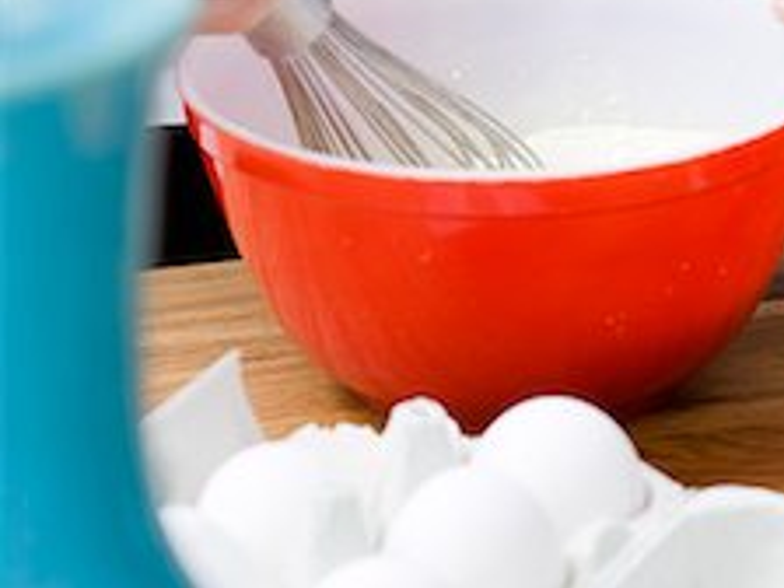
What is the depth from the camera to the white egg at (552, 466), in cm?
105.7
